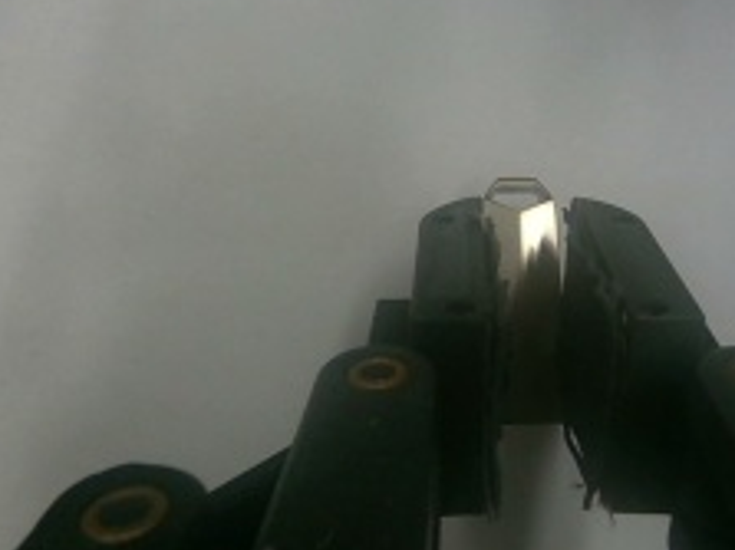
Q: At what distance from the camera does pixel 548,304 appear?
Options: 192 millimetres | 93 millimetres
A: 93 millimetres
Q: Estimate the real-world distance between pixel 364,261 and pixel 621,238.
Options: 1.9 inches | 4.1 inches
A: 1.9 inches
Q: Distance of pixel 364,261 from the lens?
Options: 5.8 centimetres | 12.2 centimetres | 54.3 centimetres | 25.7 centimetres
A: 12.2 centimetres
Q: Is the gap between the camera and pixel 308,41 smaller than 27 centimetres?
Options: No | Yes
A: Yes
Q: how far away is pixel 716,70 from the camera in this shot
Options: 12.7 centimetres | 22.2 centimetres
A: 12.7 centimetres
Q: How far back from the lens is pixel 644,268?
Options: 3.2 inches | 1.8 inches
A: 3.2 inches
